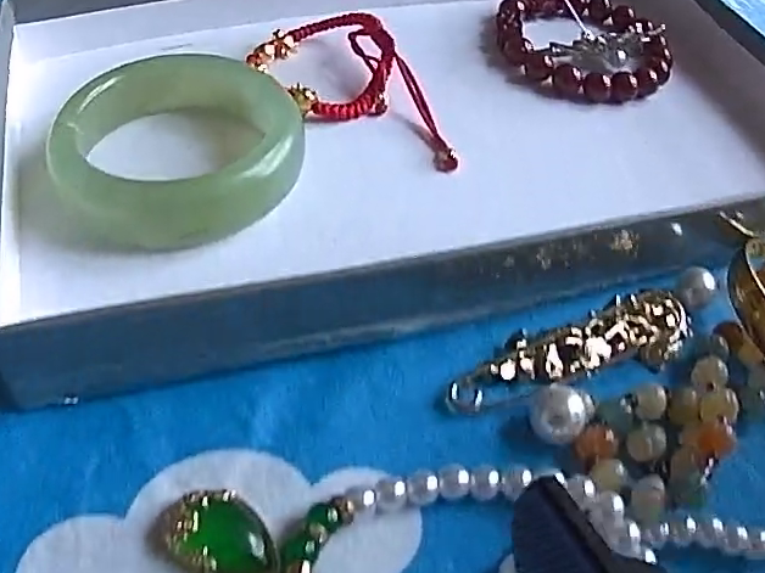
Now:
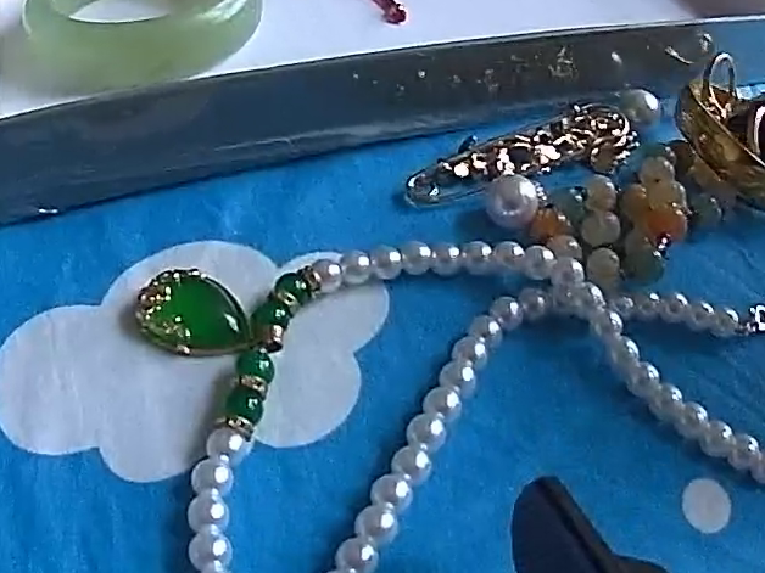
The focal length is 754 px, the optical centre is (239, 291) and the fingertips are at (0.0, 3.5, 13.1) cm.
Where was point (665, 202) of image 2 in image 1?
[715, 416]
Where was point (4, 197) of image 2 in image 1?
[25, 390]
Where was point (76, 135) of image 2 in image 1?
[101, 336]
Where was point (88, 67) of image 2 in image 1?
[116, 227]
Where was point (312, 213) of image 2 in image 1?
[348, 420]
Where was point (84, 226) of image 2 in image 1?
[109, 421]
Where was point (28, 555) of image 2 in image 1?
out of view
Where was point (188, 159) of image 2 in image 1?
[220, 358]
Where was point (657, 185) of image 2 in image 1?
[709, 393]
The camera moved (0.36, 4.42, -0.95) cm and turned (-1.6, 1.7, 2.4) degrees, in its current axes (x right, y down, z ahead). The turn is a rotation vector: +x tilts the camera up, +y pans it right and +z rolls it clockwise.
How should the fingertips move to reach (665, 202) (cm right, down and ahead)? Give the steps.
In image 1: (715, 416)
Lens distortion: too large to triangulate
Depth by eye: about 16.7 cm
Right of the camera: about 10.7 cm
Down from the camera: about -2.2 cm
Offset = (right, down, depth) - fingertips = (10.7, -2.2, 16.7) - (0.0, 3.5, 13.1) = (10.7, -5.7, 3.6) cm
If I closed now, would that point be between the fingertips? no
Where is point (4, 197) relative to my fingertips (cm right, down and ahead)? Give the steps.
In image 1: (25, 390)
Lens distortion: small
Corrected for the turn = (25, 390) rotated by (1.6, -1.7, -2.4) degrees = (5, 379)
Parallax in y = 379 - 197 = 182 px
Pixels from centre = 379 - 291 = 88 px
Depth = (focal length * move down - pixels from centre * move ahead) / parallax = (754 * 4.42 - 88 * (-0.95)) / 182 = (3332.68 - (-83.6)) / 182 = 3416.28 / 182 = 18.8 cm
Right of the camera: about -6.1 cm
Down from the camera: about -2.4 cm
Offset = (right, down, depth) - fingertips = (-6.1, -2.4, 18.8) - (0.0, 3.5, 13.1) = (-6.1, -5.9, 5.7) cm
If I closed now, would that point be between the fingertips? no
